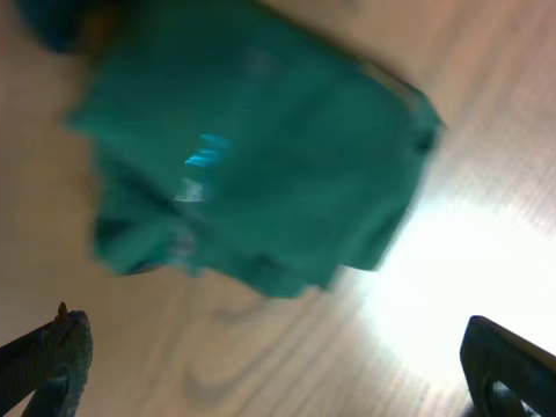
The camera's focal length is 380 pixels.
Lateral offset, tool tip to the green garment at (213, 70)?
That's 3 centimetres to the left.

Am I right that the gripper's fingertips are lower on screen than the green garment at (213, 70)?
Yes.

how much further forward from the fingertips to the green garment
That'd be 12 centimetres.

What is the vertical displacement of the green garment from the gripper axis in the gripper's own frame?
Approximately 6 centimetres up.

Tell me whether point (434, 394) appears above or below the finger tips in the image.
In the image, point (434, 394) is below the finger tips.

